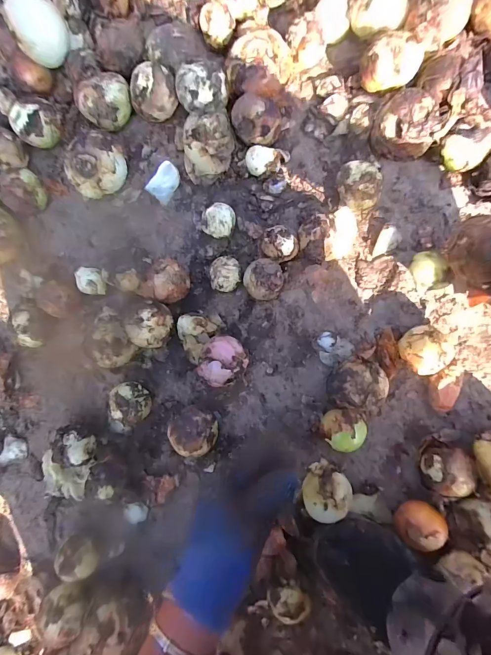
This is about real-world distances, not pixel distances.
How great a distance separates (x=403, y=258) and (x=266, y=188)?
21.4 centimetres

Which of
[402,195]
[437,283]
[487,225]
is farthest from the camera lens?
[402,195]

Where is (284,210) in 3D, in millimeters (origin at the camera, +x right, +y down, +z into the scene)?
(56, -169, 480)

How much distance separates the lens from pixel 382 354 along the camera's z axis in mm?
440

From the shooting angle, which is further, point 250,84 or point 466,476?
point 250,84

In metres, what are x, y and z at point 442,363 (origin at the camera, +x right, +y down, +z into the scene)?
(0.240, 0.044, 0.407)

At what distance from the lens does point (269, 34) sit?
442mm

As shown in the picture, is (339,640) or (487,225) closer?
(487,225)

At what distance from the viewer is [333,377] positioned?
16.42 inches

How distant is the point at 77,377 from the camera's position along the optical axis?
19.85 inches

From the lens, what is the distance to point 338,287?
1.530ft

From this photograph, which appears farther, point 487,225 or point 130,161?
point 130,161

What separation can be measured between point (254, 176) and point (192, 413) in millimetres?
343

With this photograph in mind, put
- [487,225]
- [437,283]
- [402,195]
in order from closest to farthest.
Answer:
1. [487,225]
2. [437,283]
3. [402,195]

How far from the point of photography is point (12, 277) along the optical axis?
0.499 meters

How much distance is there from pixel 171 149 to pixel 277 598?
2.035 ft

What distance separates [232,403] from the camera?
0.476m

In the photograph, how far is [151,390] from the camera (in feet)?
1.602

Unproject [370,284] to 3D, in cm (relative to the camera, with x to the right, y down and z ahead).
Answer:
(17.2, -5.9, 46.0)

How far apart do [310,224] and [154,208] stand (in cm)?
23.5

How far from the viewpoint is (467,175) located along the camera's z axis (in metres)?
0.442

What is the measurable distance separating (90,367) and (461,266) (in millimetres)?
509

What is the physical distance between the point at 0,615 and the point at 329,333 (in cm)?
60.8
